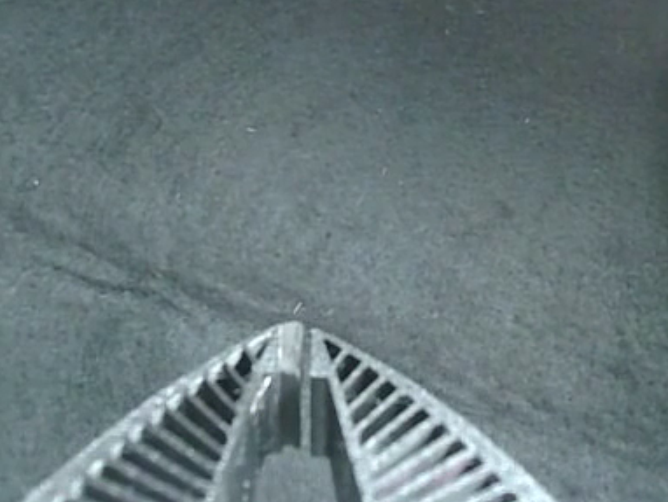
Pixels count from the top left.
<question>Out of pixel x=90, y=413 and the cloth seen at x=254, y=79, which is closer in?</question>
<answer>Pixel x=90, y=413</answer>
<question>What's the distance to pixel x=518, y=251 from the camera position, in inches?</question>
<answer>~7.7 in</answer>
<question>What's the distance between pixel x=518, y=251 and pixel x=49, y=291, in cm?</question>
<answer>~10.8 cm</answer>
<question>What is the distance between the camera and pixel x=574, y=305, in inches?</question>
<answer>~7.5 in</answer>
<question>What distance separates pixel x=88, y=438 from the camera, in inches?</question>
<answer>~6.0 in</answer>
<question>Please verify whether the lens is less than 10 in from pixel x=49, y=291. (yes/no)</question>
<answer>Yes</answer>
